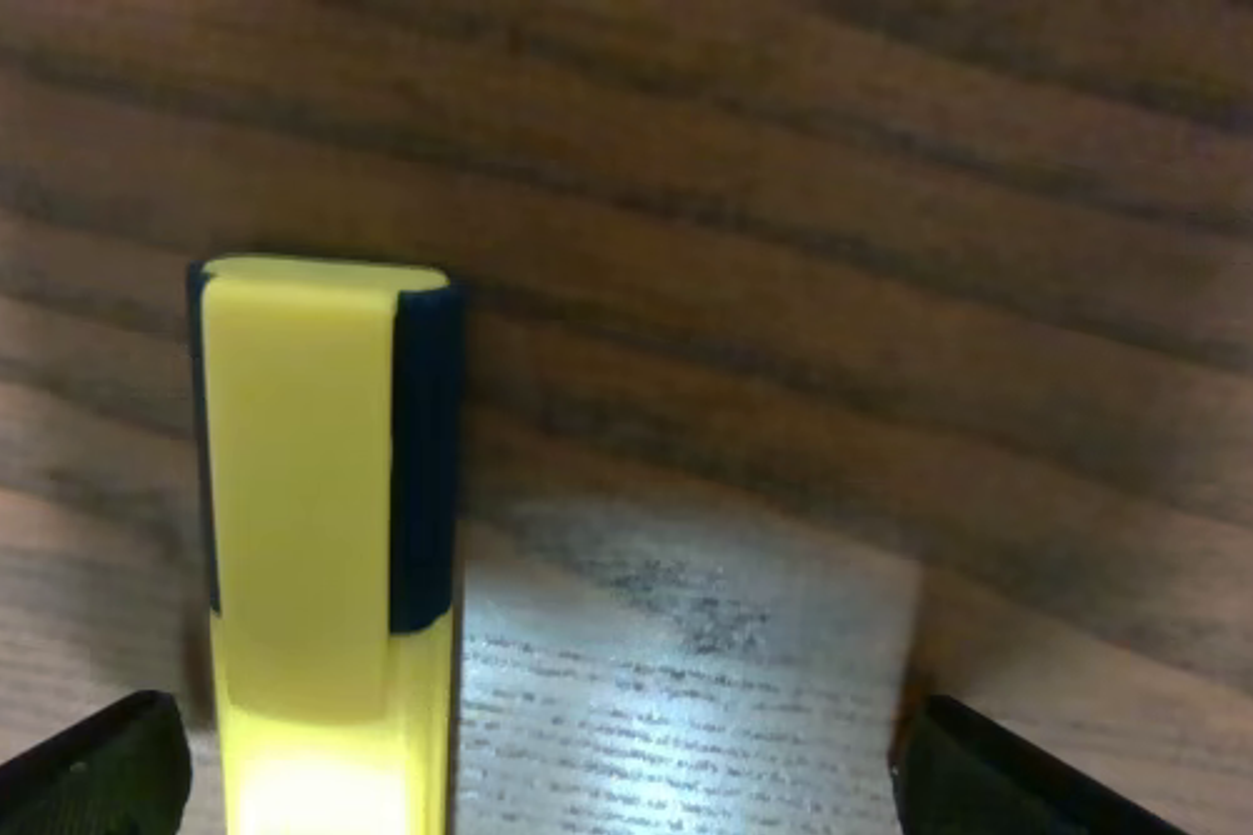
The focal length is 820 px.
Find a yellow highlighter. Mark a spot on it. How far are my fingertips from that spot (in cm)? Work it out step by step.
Where the fingertips would meet: at (528, 738), depth ≈ 9.5 cm
Yellow highlighter: at (326, 338), depth ≈ 6.8 cm
Forward = object depth - fingertip depth = 6.8 - 9.5 = -2.7 cm
Right of the fingertips ≈ -1.6 cm
Down from the fingertips ≈ -4.3 cm
Straight-line distance = √(forward² + right² + down²) = √((-2.7)² + (-1.6)² + (-4.3)²) = 5.3 cm
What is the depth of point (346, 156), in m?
0.076
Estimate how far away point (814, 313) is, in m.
0.080
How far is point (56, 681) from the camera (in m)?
0.104
